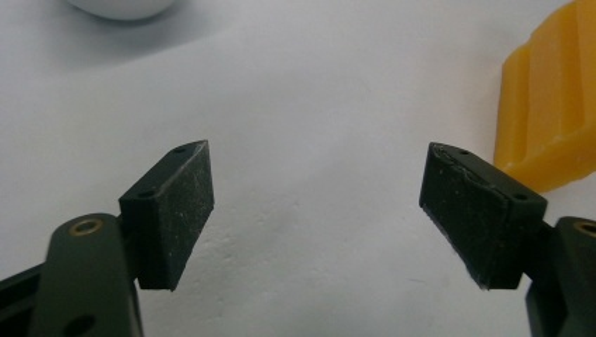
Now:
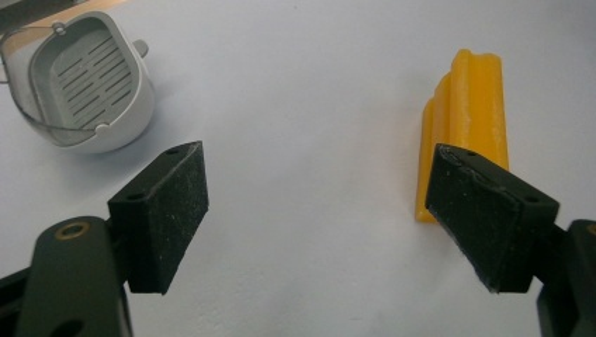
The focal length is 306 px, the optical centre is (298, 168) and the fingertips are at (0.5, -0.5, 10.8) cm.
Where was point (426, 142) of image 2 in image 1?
[507, 97]
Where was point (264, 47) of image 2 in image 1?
out of view
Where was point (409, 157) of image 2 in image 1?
[485, 109]
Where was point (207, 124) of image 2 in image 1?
[243, 30]
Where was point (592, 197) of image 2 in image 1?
out of view
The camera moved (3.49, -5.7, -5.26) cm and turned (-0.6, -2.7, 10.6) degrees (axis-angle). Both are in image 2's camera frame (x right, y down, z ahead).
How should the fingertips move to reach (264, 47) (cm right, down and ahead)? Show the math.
In image 1: out of view, so can't triangulate
Depth ≈ 30.8 cm
Right of the camera = (x − centre x) × depth / focal length = (264 − 298) × 30.8 / 306 = -3.4 cm
Down from the camera = (y − centre y) × depth / focal length = (47 − 168) × 30.8 / 306 = -12.2 cm
Offset = (right, down, depth) − fingertips = (-3.4, -12.2, 30.8) − (0.5, -0.5, 10.8) = (-3.9, -11.7, 20.0) cm
Would the fingertips close on that exact spot? no
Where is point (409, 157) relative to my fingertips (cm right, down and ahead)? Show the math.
In image 1: (485, 109)
Lens distortion: small
With the camera's turn undone = (485, 109) rotated by (0.6, 2.7, -10.6) degrees = (491, 68)
Shift in y = 68 − 157 = -89 px
Pixels from centre = 68 − 168 = -100 px
Depth = (focal length × move down − pixels from centre × move ahead) / shift = (306 × (-5.7) − (-100) × (-5.26)) / (-89) = (-1744.2 − 526) / (-89) = -2270.2 / (-89) = 25.5 cm
Right of the camera = (x − centre x) × depth / focal length = (409 − 298) × 25.5 / 306 = 9.2 cm
Down from the camera = (y − centre y) × depth / focal length = (157 − 168) × 25.5 / 306 = -0.9 cm
Offset = (right, down, depth) − fingertips = (9.2, -0.9, 25.5) − (0.5, -0.5, 10.8) = (8.7, -0.4, 14.7) cm
Would the fingertips close on that exact spot? no
